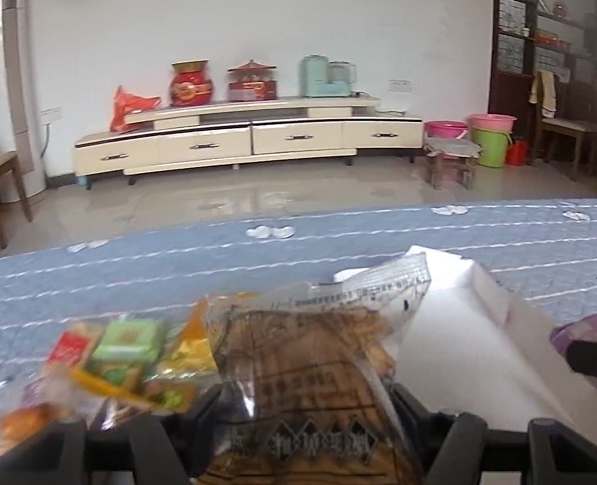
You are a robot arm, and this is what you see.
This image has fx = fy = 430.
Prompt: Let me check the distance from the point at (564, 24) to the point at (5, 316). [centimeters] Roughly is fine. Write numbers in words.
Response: Three hundred ninety-six centimetres.

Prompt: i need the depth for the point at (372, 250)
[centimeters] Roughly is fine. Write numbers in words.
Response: Fifty-five centimetres.

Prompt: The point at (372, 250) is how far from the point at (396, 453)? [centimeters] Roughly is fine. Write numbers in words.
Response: Forty-five centimetres.

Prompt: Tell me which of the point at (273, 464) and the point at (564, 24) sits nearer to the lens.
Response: The point at (273, 464).

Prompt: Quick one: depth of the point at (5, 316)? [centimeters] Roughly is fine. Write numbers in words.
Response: Forty-two centimetres.

